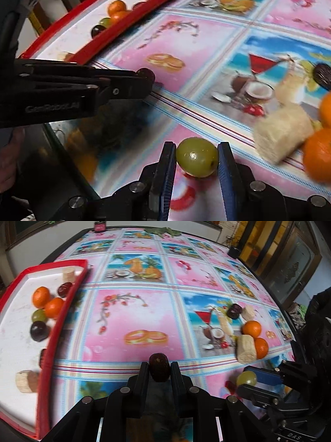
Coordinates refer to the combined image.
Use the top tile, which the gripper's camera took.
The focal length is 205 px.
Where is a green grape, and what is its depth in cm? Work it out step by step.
Pixel: (197, 156)
Endpoints: (197, 136), (197, 178)
Apparent size = 178 − 136 = 42 px
True size ≈ 2.5 cm
Depth = focal length × true size ÷ apparent size = 205 × 2.5 ÷ 42 = 12.2 cm
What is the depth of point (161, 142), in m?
0.163
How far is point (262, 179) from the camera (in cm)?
12.6
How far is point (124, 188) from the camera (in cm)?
7.7
